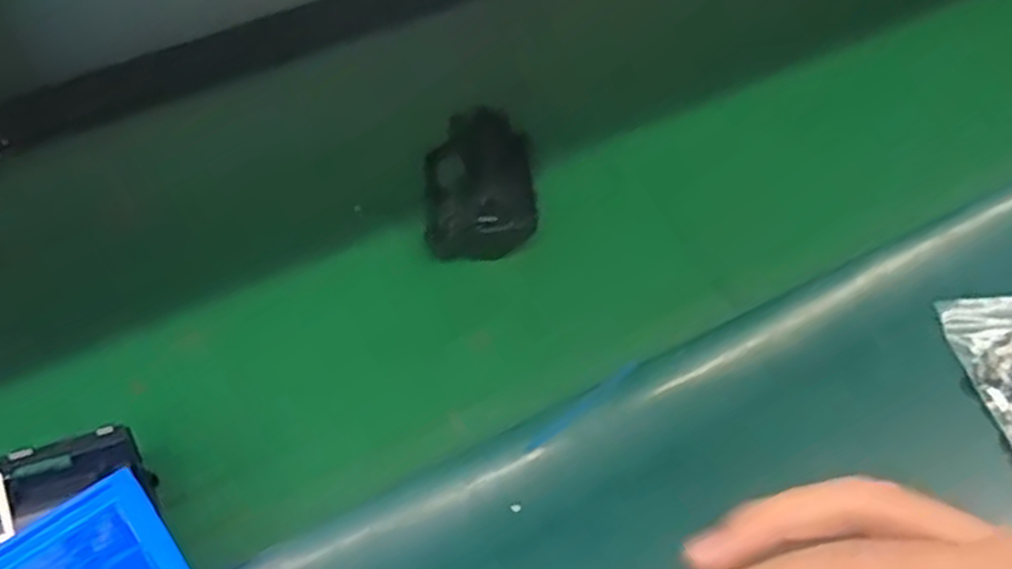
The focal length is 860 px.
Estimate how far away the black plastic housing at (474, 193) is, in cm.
43.1
